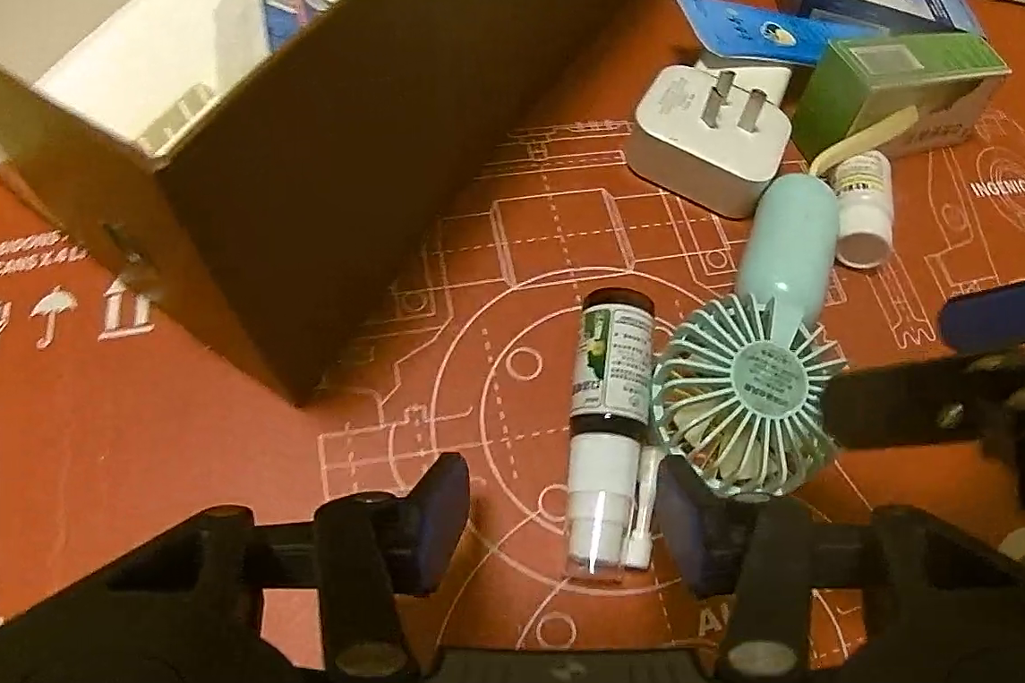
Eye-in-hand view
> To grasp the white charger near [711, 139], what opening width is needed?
5.9 centimetres.
